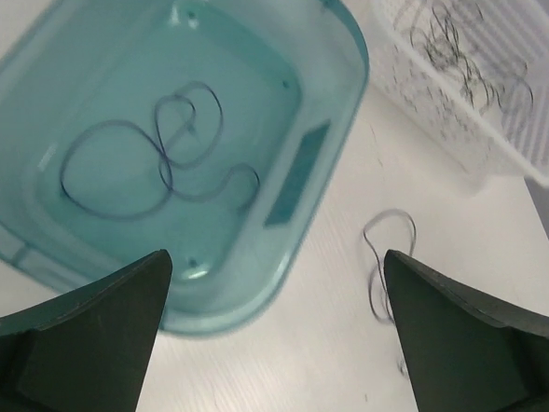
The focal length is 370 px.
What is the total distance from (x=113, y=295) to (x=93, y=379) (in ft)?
0.070

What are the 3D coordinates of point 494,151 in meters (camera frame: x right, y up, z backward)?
(0.276, 0.068, -0.453)

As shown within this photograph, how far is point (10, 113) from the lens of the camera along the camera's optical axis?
260 mm

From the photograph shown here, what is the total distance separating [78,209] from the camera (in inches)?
12.70

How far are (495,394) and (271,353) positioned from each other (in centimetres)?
32.6

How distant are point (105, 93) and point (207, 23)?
0.466 ft

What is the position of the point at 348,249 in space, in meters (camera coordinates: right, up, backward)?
(0.089, -0.052, -0.438)

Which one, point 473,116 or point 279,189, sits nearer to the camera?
point 279,189

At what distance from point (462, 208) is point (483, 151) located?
0.099 metres

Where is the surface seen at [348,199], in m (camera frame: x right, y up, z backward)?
(0.091, 0.007, -0.452)

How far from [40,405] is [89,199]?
11.30 inches

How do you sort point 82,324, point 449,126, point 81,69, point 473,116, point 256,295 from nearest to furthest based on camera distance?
1. point 82,324
2. point 256,295
3. point 81,69
4. point 473,116
5. point 449,126

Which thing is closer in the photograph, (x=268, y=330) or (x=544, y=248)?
(x=268, y=330)

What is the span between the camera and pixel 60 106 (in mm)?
313

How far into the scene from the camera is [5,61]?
0.250m

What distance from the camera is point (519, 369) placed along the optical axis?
2.54 inches

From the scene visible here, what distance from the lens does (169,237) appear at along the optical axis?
0.351 meters

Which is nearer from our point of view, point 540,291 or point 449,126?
point 449,126

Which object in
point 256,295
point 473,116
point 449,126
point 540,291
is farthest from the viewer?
point 540,291

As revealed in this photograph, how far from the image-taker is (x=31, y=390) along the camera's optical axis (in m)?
0.068

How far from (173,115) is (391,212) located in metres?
0.292

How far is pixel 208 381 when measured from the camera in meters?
0.343

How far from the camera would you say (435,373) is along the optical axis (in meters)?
0.100
